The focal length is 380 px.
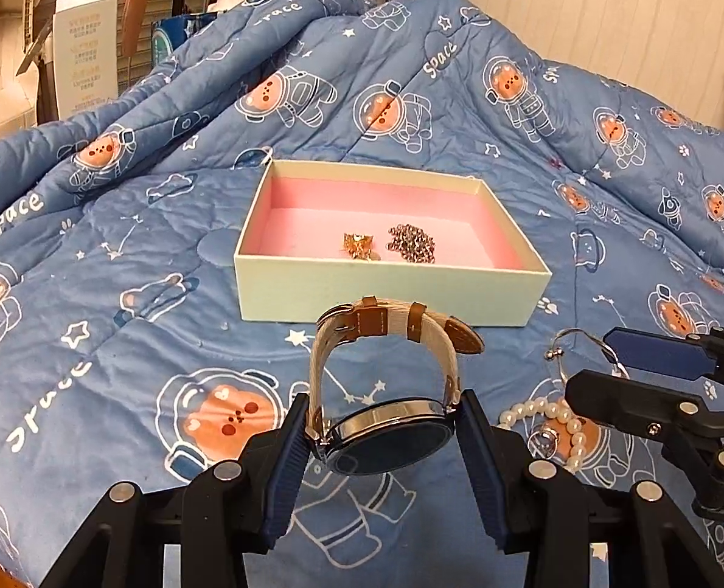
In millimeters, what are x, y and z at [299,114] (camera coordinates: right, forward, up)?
(-75, 397, 209)

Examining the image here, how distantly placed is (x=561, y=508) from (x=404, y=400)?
0.056 metres

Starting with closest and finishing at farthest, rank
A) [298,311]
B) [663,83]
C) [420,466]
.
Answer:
[420,466] → [298,311] → [663,83]

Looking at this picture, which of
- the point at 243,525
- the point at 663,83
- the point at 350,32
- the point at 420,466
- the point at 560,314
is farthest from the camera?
the point at 663,83

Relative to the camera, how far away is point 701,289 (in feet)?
1.020

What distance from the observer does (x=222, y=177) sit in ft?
1.222

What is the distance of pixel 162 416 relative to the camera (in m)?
0.163

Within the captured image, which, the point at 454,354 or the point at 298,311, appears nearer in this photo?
the point at 454,354

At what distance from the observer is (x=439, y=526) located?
143 mm

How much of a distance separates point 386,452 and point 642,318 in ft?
1.046

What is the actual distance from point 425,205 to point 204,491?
32.3 cm

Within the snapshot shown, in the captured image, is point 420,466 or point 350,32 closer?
point 420,466

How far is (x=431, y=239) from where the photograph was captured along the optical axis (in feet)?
1.067

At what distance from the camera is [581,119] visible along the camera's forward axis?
17.67 inches

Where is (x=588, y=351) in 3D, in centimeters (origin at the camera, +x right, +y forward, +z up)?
(17.5, 25.0, -4.5)

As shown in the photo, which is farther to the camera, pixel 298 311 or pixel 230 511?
pixel 298 311

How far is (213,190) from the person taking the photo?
13.79 inches

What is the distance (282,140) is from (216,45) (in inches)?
8.07

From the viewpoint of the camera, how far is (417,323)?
0.138m

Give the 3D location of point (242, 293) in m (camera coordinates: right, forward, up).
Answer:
(-0.071, 0.214, 0.001)

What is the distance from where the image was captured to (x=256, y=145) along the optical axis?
1.309 ft

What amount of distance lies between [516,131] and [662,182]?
0.259 metres

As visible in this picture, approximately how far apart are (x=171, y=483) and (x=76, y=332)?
12.7cm
